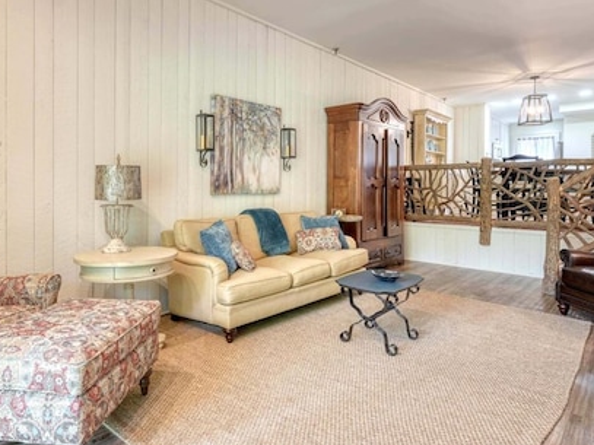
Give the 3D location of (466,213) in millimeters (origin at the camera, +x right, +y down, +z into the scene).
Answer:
(2603, -164, 6833)

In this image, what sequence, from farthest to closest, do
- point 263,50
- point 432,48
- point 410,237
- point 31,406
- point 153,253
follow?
point 410,237 > point 432,48 > point 263,50 > point 153,253 > point 31,406

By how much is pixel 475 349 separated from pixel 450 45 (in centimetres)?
396

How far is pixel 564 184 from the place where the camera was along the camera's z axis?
5.19 meters

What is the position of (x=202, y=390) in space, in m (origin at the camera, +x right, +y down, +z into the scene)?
(-0.56, 0.97, 2.49)

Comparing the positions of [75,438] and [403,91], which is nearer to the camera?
[75,438]

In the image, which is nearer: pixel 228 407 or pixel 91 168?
pixel 228 407

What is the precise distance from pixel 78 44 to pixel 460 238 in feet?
18.6

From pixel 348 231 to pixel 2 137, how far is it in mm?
3943

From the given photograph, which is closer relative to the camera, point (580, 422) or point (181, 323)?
point (580, 422)

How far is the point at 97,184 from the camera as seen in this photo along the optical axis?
2931 millimetres

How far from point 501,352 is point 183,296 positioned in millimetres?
2428

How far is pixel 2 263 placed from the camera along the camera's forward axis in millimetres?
2722

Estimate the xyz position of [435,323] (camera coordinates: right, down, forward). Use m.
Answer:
(1.17, 0.85, 3.80)

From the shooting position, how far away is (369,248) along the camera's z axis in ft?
18.9

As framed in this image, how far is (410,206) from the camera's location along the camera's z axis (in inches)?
283

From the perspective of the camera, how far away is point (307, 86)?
5374 mm

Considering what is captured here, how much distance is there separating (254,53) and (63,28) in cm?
212

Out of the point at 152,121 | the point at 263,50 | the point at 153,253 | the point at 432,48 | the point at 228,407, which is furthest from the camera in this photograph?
the point at 432,48

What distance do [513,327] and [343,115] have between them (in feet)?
10.2

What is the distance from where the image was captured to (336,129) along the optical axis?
5631 mm

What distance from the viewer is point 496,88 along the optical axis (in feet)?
26.0

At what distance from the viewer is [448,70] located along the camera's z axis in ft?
22.1
